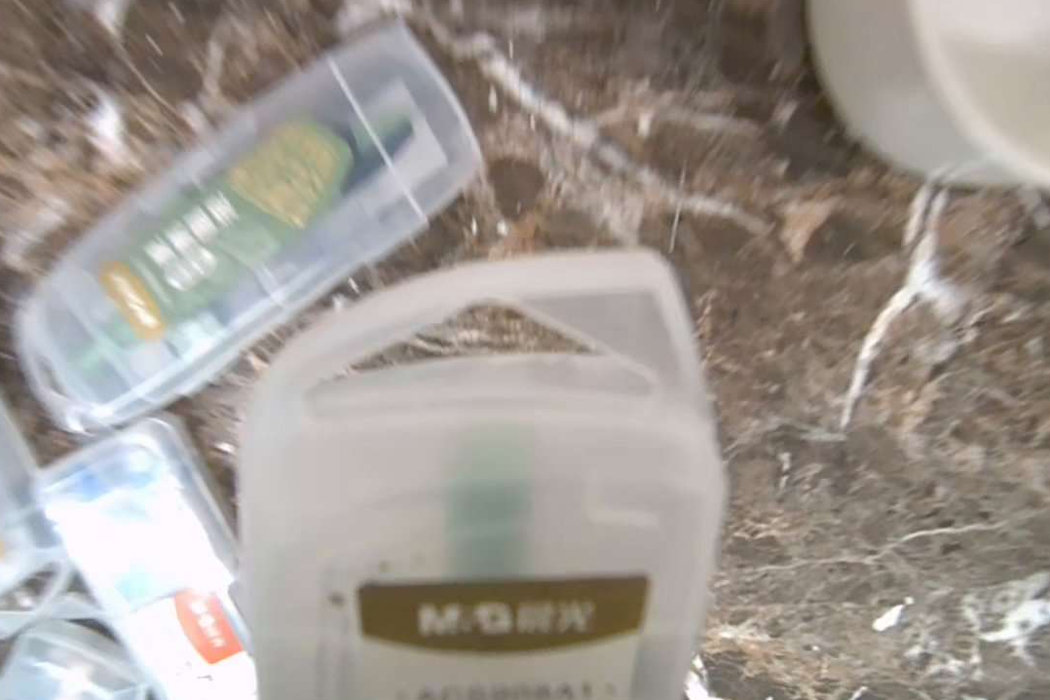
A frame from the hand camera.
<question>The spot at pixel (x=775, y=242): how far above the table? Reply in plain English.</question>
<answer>It's 0.0 cm up.</answer>
